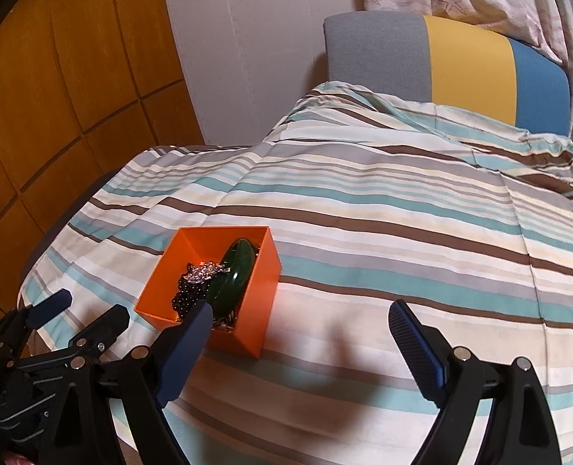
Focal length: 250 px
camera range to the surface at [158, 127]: 115.3cm
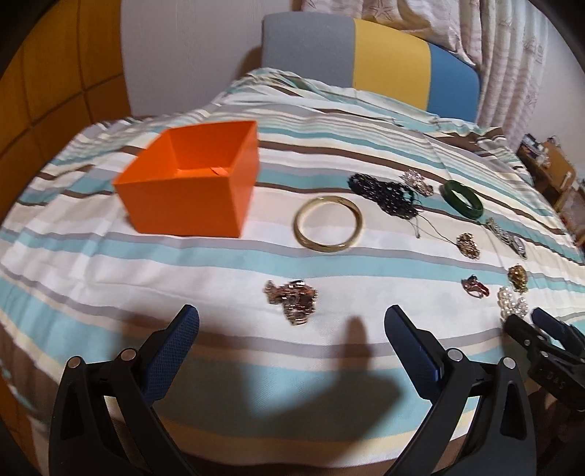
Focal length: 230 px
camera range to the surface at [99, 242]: 15.8cm
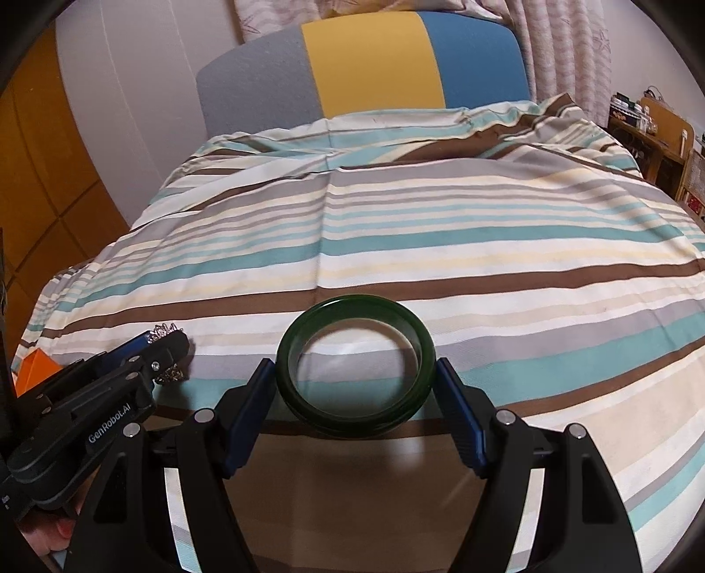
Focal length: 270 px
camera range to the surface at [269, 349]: 15.8cm
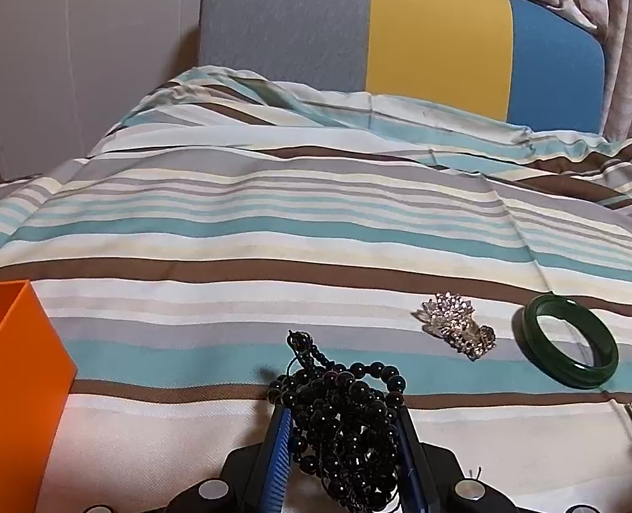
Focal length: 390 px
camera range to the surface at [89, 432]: 13.2cm
